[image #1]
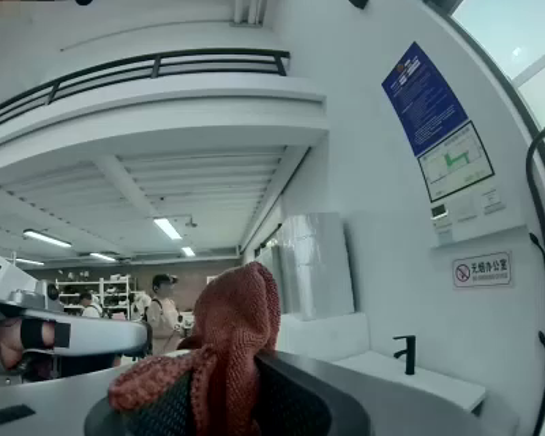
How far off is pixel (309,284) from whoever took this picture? 4.1 ft
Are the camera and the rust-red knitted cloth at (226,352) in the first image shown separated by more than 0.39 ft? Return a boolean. false
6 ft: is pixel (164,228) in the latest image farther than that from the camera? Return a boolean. true
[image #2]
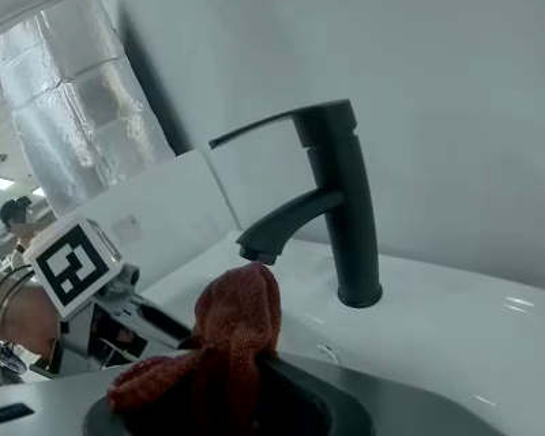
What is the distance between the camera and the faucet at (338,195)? 0.5 ft
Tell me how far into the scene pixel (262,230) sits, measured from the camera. 0.4 ft
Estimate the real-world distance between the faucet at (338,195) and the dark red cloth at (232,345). 0.4 ft
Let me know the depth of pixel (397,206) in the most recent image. 0.7 ft
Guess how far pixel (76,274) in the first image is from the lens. 13.3 ft
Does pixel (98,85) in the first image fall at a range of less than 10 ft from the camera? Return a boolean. true
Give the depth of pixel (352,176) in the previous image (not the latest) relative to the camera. 4.7 ft
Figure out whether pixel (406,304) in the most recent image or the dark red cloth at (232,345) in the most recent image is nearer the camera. the dark red cloth at (232,345) in the most recent image
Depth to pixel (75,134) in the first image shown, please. 3.7 ft
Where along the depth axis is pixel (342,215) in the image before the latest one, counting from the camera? 5.0 ft
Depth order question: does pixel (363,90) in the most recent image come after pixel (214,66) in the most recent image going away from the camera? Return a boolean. false
